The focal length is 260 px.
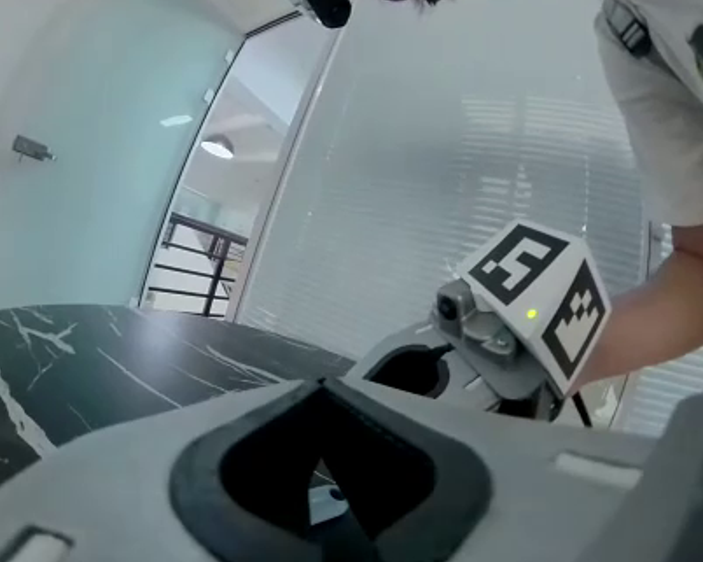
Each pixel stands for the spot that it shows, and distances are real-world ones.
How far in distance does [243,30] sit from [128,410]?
7.860 feet

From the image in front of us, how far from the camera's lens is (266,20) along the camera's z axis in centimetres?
127.3

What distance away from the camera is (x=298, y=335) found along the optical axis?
2.683ft

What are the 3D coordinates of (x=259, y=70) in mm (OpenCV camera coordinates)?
(-713, -1702, 1670)

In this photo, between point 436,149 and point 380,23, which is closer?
point 436,149

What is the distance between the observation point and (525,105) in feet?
1.937

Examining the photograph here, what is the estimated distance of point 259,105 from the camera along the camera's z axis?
77.22 inches

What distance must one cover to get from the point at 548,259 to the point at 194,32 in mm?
2165

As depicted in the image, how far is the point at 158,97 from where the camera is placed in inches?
43.57

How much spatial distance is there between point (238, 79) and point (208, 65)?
0.580 meters

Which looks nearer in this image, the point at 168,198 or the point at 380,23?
the point at 380,23

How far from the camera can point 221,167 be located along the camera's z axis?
2.089 metres

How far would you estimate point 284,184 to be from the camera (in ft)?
3.032

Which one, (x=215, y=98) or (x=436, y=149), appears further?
(x=215, y=98)

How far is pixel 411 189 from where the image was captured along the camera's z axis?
0.721 meters

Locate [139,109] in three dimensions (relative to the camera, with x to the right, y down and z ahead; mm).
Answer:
(-1207, -976, 1041)

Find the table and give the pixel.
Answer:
(25, 372)

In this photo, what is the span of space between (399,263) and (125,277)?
1643mm
